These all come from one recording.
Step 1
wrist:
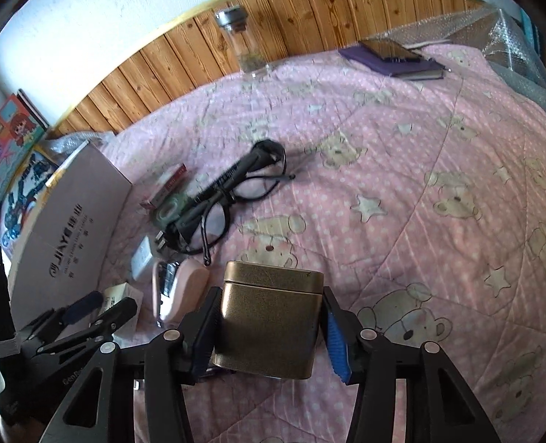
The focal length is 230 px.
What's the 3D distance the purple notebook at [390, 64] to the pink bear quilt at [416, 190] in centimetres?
29.7 cm
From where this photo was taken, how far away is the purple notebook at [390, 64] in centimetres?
29.0 cm
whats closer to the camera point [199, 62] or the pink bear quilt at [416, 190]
The pink bear quilt at [416, 190]
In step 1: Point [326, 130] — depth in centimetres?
24.8 cm
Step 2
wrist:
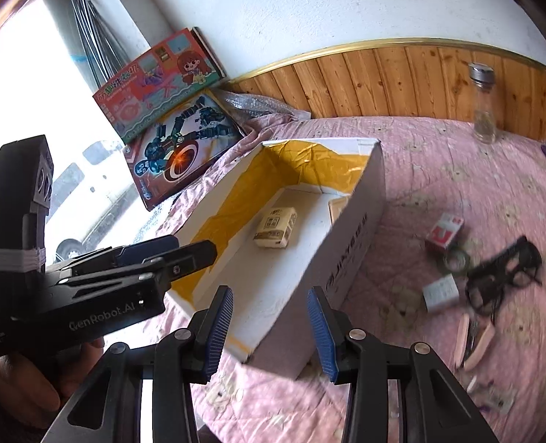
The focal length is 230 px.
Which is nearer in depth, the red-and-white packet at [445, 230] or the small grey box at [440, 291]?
The small grey box
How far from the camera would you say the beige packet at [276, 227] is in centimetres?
37.0 cm
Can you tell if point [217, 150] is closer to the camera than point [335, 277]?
Nope
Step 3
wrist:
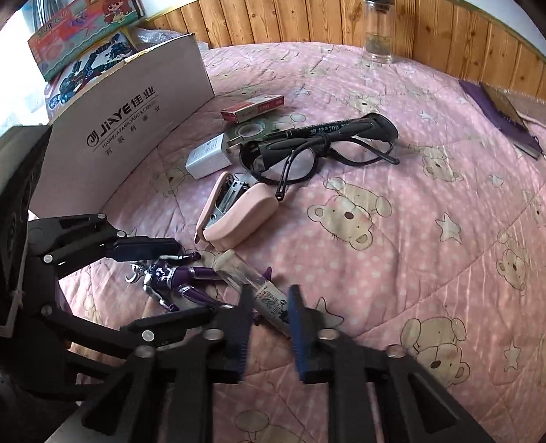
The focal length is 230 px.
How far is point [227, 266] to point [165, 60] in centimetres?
26.7 cm
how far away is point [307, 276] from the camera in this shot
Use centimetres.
14.2 cm
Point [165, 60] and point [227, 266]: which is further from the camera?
Point [165, 60]
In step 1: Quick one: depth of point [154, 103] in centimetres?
55.9 cm
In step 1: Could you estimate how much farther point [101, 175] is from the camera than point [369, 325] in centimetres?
14.0 cm
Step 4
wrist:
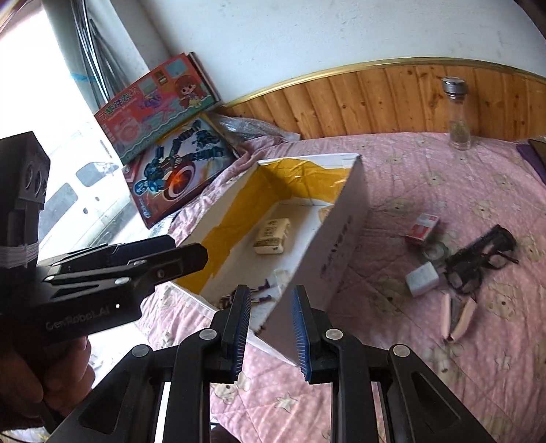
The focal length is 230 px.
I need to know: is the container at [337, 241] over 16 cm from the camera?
Yep
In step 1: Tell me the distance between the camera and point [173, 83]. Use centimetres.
51.2 cm
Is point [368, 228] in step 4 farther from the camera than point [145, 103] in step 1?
Nope
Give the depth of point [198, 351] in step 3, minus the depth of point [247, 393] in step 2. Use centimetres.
-15.0 cm
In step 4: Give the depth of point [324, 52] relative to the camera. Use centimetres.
53.0 cm
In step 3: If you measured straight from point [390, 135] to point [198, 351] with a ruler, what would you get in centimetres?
21.0 cm
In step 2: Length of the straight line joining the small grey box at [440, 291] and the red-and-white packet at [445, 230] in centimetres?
9.2 cm
